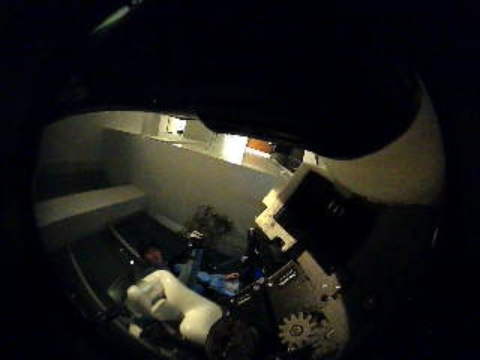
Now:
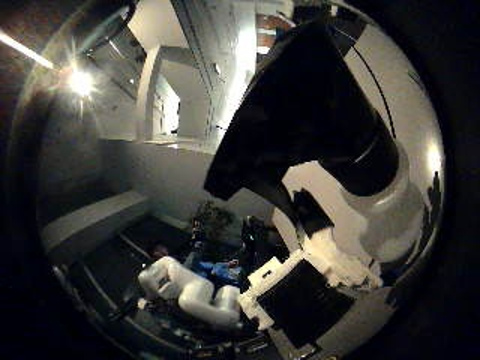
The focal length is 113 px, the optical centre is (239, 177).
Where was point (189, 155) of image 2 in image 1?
[193, 156]
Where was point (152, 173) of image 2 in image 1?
[152, 170]
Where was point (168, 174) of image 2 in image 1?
[169, 174]
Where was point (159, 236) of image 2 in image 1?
[152, 236]
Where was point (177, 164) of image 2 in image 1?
[180, 164]
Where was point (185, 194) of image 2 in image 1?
[184, 196]
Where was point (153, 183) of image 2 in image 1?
[153, 181]
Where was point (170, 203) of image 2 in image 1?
[167, 203]
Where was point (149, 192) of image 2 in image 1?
[147, 190]
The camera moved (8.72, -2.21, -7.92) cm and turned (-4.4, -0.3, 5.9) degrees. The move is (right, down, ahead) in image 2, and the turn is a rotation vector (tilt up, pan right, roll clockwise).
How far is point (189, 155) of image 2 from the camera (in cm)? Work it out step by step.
Same point in image 1: (193, 156)
Lens distortion: small
With the camera's turn undone = (193, 156) rotated by (4.4, 0.3, -5.9) degrees = (191, 152)
Disparity in y = 152 - 155 = -3 px, too small to triangulate
Depth by eye: about 192.7 cm
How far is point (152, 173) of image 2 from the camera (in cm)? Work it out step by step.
Same point in image 1: (152, 170)
Lens distortion: too large to triangulate
Depth by eye: about 215.6 cm
